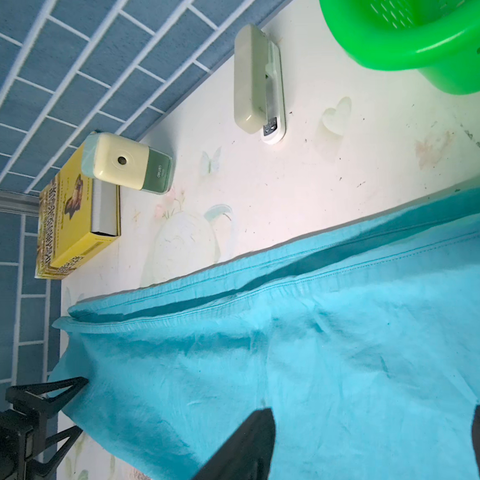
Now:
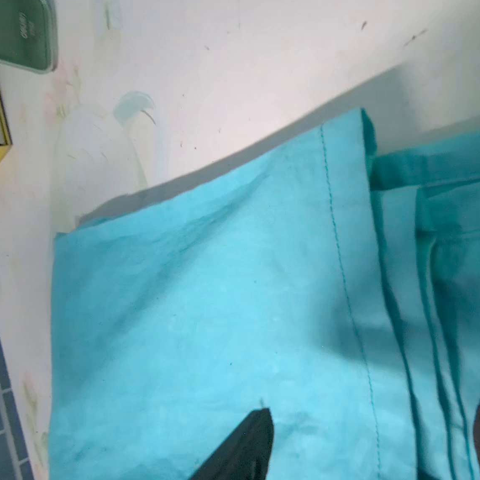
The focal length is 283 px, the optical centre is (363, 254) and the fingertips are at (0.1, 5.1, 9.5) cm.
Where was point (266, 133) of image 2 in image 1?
[298, 224]
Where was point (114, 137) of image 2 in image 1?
[201, 228]
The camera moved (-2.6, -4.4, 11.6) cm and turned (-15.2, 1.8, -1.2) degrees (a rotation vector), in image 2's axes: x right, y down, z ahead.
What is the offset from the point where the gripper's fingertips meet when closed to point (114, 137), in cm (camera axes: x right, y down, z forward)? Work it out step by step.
Match in image 1: (201, 228)
Lens distortion: small
With the camera's turn undone = (201, 228) rotated by (15.2, -1.8, 1.2) degrees = (179, 143)
Shift in x = 179 − 114 = 65 px
Pixels from centre = 179 − 363 = -184 px
Depth = (focal length × move right − pixels from centre × move ahead) / shift = (283 × (-2.6) − (-184) × 11.6) / 65 = (-735.8 − (-2134.4)) / 65 = 1398.6 / 65 = 21.5 cm
Right of the camera ≈ -19.0 cm
Down from the camera ≈ -8.3 cm
From the fingertips = (right, down, depth) − fingertips = (-19.0, -8.3, 21.5) − (0.1, 5.1, 9.5) = (-19.1, -13.4, 12.0) cm
Between the fingers? no
